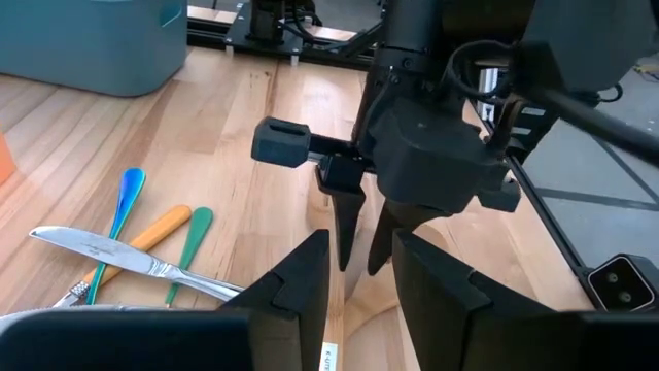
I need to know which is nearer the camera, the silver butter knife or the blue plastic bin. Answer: The silver butter knife.
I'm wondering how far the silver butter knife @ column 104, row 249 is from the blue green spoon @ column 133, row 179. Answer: 7.2 centimetres.
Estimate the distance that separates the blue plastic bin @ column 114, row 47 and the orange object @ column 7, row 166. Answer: 15.9 centimetres.
